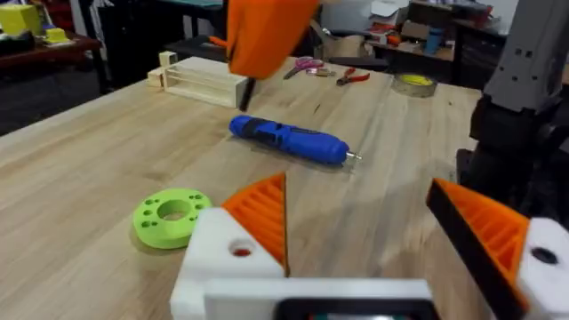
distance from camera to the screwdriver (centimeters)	49.7
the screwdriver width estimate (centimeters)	4.1
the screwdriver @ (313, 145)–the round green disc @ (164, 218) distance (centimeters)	23.7
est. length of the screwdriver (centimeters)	22.7
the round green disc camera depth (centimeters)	39.0
